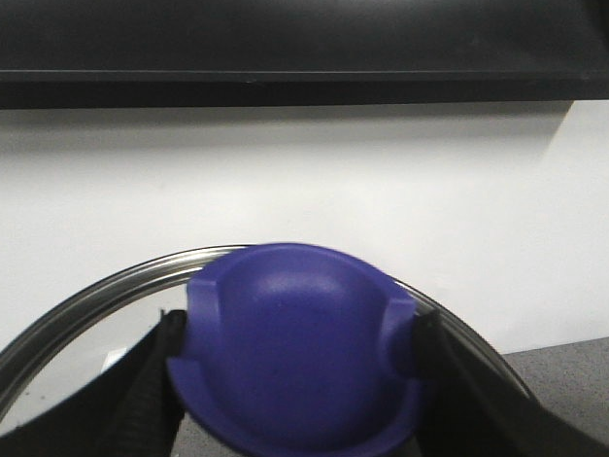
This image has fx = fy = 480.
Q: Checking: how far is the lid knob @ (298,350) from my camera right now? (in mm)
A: 112 mm.
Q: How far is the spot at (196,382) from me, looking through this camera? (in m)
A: About 0.093 m from the camera.
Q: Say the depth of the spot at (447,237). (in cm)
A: It's roughly 46.1 cm from the lens.
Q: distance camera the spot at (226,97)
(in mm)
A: The spot at (226,97) sits about 297 mm away.
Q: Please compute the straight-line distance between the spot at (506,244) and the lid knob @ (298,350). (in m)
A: I get 0.424 m.
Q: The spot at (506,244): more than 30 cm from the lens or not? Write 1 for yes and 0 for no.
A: 1
